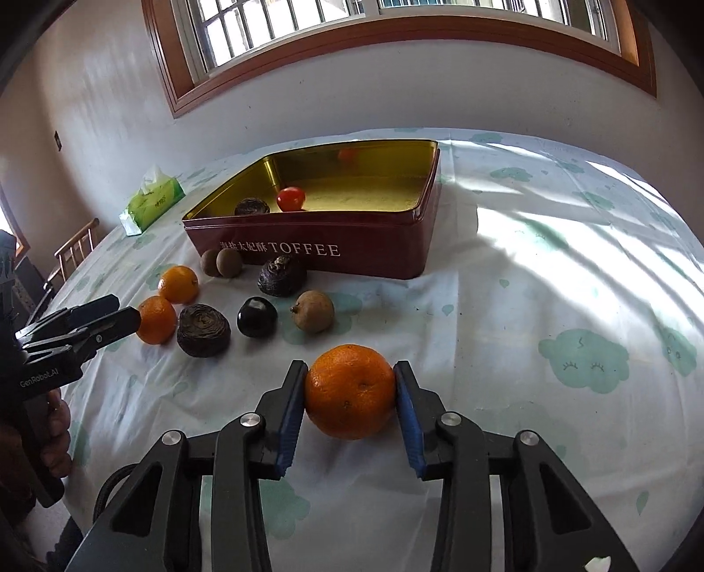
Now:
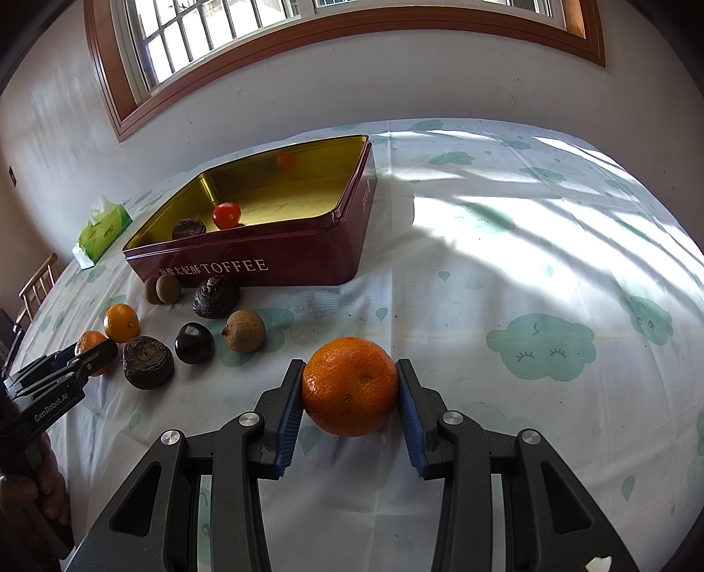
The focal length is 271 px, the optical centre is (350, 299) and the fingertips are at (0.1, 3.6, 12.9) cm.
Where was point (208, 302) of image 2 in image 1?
[275, 279]
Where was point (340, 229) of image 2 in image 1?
[417, 226]
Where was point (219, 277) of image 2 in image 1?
[288, 257]
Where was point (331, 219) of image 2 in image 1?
[411, 216]
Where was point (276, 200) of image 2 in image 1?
[340, 192]
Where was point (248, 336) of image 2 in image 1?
[319, 316]
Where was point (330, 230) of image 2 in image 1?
[407, 226]
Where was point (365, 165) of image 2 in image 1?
[436, 171]
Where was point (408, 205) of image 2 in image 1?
[472, 213]
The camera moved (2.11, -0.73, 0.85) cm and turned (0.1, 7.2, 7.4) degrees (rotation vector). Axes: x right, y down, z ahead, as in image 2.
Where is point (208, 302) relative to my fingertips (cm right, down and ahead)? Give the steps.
In image 1: (275, 279)
Lens distortion: too large to triangulate
Estimated depth ≈ 16.7 cm
Right of the camera ≈ -9.7 cm
Down from the camera ≈ 0.2 cm
Offset = (right, down, depth) − fingertips = (-9.7, 0.2, 16.7) − (0.1, 3.6, 12.9) = (-9.8, -3.4, 3.8) cm
Between the fingers? no
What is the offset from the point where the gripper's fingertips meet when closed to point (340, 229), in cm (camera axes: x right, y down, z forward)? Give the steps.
In image 1: (417, 226)
Lens distortion: too large to triangulate
Estimated depth ≈ 15.4 cm
Right of the camera = (x − centre x) × depth ÷ focal length = (340 − 350) × 15.4 ÷ 271 = -0.6 cm
Down from the camera = (y − centre y) × depth ÷ focal length = (229 − 299) × 15.4 ÷ 271 = -4.0 cm
Offset = (right, down, depth) − fingertips = (-0.6, -4.0, 15.4) − (0.1, 3.6, 12.9) = (-0.7, -7.6, 2.5) cm
Between the fingers? no
